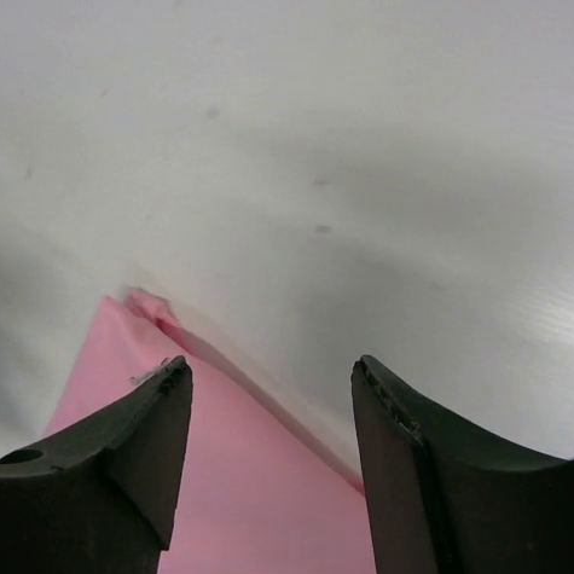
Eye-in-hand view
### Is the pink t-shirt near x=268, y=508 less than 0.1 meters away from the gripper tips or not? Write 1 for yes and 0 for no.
0

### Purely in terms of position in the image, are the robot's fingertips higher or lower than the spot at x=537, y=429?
higher

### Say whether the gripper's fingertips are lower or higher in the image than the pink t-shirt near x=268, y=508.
higher

